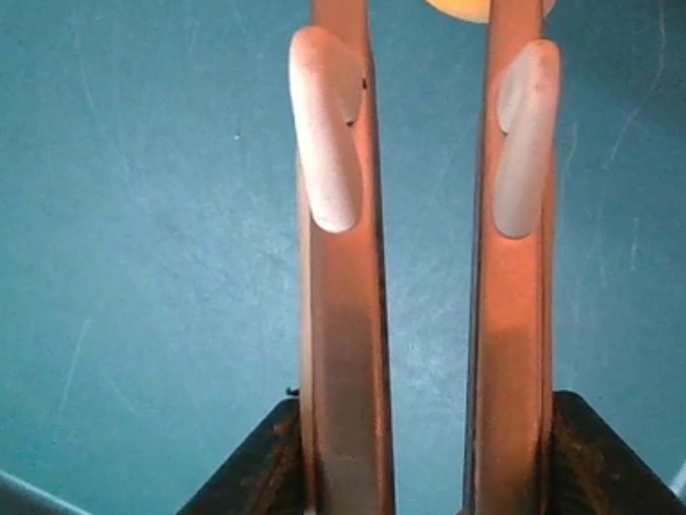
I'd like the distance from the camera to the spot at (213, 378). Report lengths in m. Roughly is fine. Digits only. 0.22
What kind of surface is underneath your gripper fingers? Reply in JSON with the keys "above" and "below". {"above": "gripper fingers", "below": "scratched teal surface"}
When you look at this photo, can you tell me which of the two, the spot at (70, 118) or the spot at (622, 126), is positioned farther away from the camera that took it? spot at (70, 118)
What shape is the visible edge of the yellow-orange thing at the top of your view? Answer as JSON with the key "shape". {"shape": "curved"}
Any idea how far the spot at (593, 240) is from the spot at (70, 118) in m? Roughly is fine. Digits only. 0.15
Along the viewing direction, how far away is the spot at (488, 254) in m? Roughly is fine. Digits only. 0.08
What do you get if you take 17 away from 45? Twenty-eight
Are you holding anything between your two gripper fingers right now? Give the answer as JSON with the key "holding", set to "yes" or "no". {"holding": "no"}
